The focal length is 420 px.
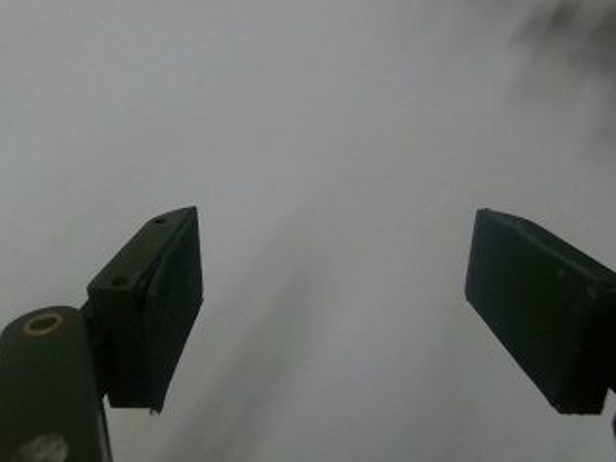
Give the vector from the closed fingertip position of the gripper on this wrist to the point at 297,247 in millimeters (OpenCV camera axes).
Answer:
(-10, 5, 68)

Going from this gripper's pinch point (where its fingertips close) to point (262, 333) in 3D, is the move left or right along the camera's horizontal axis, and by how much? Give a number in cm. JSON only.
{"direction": "left", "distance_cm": 2.3}

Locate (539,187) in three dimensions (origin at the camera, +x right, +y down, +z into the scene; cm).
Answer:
(11.9, -2.2, 21.8)

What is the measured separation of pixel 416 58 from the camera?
0.834ft

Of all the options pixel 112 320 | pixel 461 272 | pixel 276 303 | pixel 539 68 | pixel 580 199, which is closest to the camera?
pixel 112 320

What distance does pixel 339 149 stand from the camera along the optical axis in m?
0.21

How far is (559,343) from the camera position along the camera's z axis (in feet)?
0.25

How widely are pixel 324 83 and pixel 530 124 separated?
0.393ft

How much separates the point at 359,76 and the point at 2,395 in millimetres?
227

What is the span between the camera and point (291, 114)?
215 mm

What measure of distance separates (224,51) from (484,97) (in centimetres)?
15.2

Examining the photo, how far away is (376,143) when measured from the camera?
215 millimetres

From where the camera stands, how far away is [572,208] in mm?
215

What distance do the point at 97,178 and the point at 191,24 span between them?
11.4 centimetres

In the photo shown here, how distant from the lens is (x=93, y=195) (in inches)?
6.90

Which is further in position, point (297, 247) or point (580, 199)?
point (580, 199)

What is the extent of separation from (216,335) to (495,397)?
109 millimetres

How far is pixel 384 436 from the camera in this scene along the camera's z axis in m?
0.15

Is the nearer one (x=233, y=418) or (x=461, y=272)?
(x=233, y=418)

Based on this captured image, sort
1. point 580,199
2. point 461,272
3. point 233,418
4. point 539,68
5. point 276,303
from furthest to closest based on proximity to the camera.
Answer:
point 539,68, point 580,199, point 461,272, point 276,303, point 233,418

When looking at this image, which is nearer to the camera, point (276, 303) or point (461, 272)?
point (276, 303)

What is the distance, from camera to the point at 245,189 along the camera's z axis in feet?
0.62

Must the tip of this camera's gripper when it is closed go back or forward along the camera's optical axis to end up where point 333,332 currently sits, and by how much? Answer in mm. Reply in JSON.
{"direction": "forward", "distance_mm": 53}

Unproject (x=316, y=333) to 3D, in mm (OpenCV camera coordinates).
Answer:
(3, 40, 163)

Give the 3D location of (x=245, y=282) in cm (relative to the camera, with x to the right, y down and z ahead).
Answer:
(-2.5, 2.1, 16.8)

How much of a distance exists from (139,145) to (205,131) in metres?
0.03

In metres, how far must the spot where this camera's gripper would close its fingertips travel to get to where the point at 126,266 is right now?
0.06
